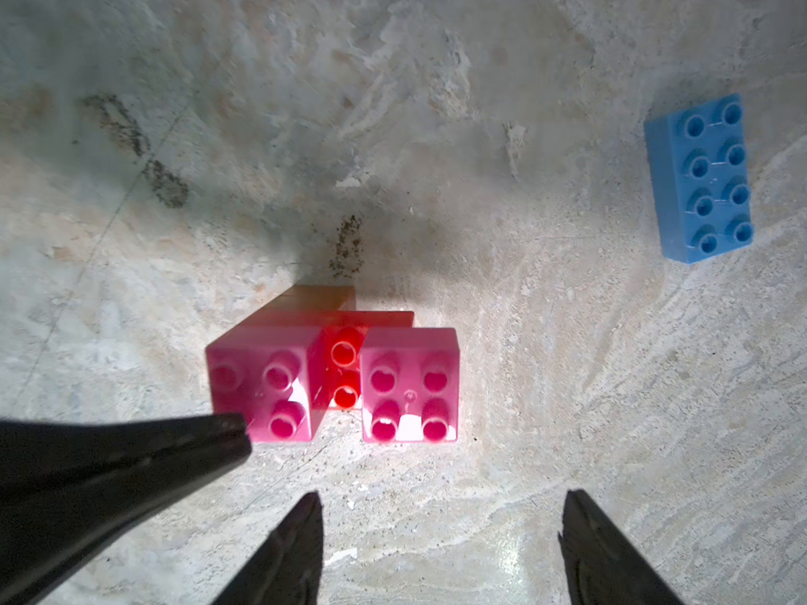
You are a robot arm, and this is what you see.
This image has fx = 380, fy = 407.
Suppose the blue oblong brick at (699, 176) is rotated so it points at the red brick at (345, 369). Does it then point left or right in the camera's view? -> left
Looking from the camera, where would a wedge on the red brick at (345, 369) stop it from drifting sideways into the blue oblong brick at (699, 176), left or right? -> right
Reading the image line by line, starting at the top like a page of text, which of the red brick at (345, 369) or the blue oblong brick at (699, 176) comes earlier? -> the blue oblong brick
